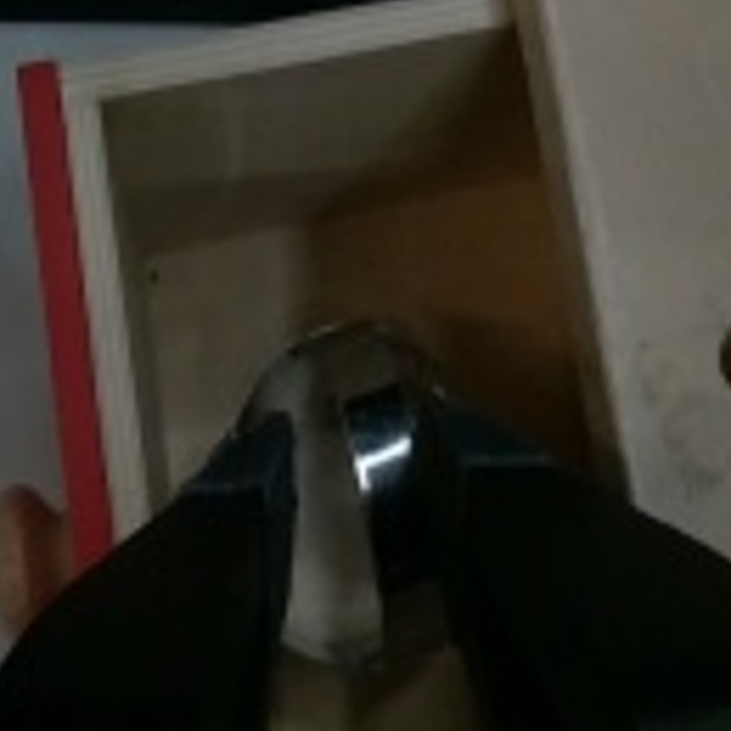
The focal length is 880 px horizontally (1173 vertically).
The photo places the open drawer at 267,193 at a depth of 19.6 cm.
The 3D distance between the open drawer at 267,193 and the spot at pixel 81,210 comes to 6.9 cm.
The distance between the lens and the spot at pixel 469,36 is 14.7 cm.
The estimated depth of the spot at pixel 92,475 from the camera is 12.9 cm.
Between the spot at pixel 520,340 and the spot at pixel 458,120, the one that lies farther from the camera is the spot at pixel 520,340.
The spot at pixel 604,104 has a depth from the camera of 13.7 cm.
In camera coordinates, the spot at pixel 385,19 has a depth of 14.3 cm.
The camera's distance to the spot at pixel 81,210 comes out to 13.2 cm.
